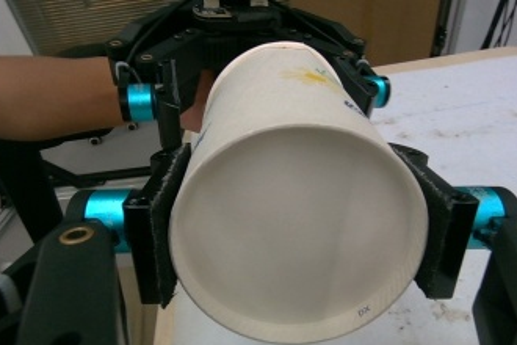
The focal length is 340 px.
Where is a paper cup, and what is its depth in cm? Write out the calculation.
Pixel: (298, 215)
Edge pixels: (181, 281), (377, 134)
Size in pixels = √((377 − 181)² + (281 − 134)²) = 245 px
Actual size ≈ 5.5 cm
Distance = focal length × actual size ÷ size in pixels = 340 × 5.5 ÷ 245 = 7.6 cm
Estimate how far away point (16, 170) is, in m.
0.373
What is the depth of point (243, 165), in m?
0.071
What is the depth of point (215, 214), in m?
0.076
